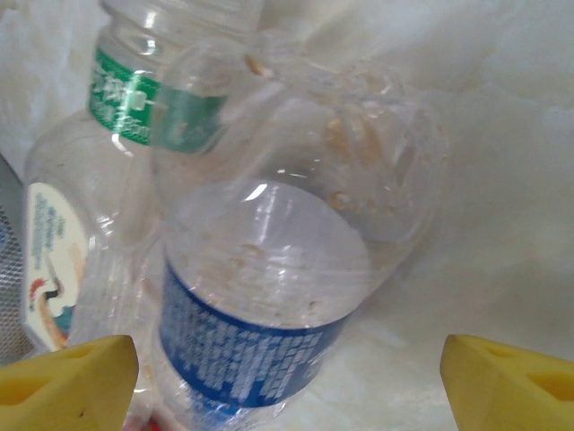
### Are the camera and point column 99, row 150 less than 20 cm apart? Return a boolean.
True

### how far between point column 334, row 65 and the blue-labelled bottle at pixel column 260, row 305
7.8 cm.

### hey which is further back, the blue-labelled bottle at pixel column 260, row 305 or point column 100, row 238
Point column 100, row 238.

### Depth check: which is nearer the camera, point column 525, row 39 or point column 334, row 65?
Point column 525, row 39.

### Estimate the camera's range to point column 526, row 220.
9.5 cm.

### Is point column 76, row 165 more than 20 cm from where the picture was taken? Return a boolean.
False

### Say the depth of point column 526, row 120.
8.9 cm.

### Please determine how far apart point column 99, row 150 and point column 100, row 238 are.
2.6 cm.

